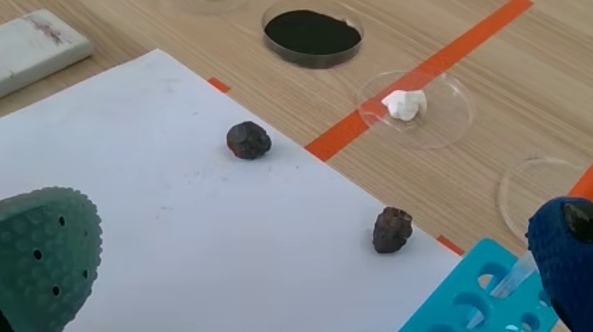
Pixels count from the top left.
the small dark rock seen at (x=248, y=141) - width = 2.7 centimetres
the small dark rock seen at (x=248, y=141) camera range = 37.0 centimetres
